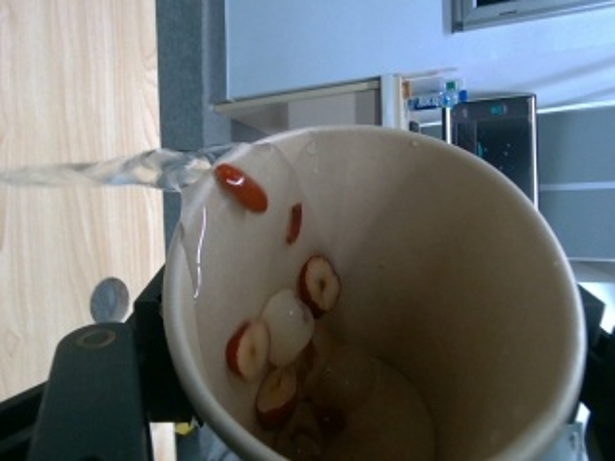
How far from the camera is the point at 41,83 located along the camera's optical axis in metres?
0.35

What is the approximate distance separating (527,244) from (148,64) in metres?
0.49

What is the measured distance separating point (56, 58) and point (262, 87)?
1236 mm

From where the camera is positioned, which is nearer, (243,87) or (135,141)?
(135,141)

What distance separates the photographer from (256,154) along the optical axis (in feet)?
0.31

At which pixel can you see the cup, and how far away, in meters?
(462, 267), 0.101 meters

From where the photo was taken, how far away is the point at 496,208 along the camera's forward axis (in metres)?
0.09

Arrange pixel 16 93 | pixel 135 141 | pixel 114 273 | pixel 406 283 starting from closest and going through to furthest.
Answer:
pixel 406 283 → pixel 16 93 → pixel 114 273 → pixel 135 141

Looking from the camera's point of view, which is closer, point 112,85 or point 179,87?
point 112,85

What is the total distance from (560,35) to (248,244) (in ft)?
4.75

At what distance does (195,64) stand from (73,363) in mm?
1625

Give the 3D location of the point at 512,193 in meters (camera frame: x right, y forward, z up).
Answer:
(0.043, 0.087, 0.008)

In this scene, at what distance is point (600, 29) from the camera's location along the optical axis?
3.809ft

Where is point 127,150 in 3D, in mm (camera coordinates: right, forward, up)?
(-189, 441, 84)

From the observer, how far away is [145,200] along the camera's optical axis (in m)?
0.46

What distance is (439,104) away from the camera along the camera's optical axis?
151.9 cm

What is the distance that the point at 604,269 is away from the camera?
2.24m

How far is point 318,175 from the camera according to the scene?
0.11 meters
